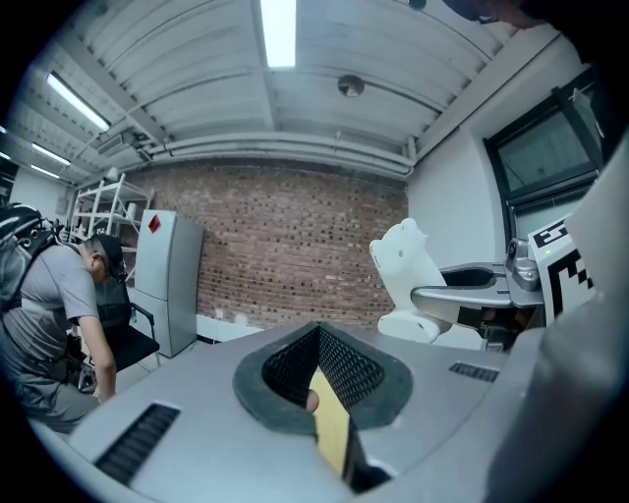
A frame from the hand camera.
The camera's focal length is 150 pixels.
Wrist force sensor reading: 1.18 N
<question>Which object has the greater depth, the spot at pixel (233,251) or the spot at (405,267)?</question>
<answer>spot at pixel (233,251)</answer>
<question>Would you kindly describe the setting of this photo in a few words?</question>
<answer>An indoor room or workshop</answer>
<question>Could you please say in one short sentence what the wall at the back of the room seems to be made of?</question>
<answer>The back wall seems to be made of brick.</answer>
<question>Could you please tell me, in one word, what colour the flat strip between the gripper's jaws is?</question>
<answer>Yellow</answer>
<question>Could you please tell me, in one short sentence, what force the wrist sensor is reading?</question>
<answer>The wrist force sensor is reading 1.18 N.</answer>
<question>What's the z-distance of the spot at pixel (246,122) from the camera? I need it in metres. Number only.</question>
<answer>1.40</answer>
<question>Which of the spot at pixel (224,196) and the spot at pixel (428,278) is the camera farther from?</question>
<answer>spot at pixel (224,196)</answer>
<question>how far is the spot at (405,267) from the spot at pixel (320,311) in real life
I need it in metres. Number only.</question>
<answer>1.61</answer>
